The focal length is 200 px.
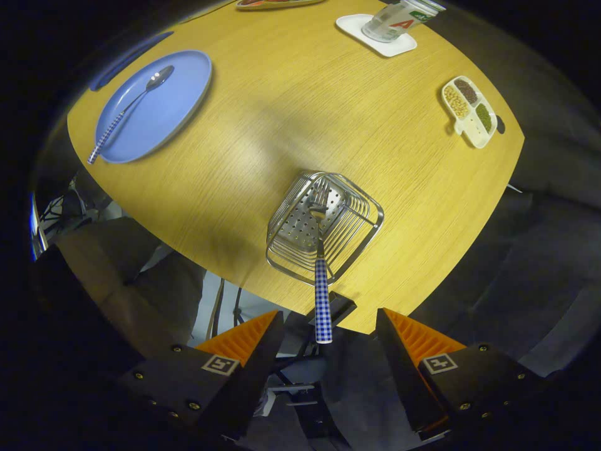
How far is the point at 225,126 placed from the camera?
0.705 ft

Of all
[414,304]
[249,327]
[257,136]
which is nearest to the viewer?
[249,327]

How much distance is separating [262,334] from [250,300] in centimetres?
111.4

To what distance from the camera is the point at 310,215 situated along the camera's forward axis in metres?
0.267

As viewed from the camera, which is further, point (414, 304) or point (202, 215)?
point (414, 304)

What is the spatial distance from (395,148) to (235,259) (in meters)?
0.287

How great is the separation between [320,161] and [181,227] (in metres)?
0.212

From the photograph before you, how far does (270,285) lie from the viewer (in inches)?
11.89

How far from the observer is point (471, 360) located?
0.045 metres

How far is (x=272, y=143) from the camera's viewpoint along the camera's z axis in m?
0.230

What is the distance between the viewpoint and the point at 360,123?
0.231m

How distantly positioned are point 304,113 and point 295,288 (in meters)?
0.286

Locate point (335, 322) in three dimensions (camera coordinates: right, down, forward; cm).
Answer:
(5.6, 19.7, 32.4)

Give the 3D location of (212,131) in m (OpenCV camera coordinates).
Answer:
(-0.114, -0.132, 0.215)

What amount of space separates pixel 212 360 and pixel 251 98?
11.25 inches

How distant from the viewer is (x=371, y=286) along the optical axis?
0.323 metres

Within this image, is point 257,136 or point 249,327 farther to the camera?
point 257,136

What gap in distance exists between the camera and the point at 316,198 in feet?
0.853

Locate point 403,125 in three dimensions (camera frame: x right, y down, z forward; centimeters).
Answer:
(14.0, -16.8, 23.5)

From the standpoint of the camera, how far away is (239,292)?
1.060 m

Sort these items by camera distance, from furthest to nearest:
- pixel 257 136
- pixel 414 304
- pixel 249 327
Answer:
pixel 414 304 → pixel 257 136 → pixel 249 327

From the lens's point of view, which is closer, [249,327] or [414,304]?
[249,327]

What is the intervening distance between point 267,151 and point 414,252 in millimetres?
292
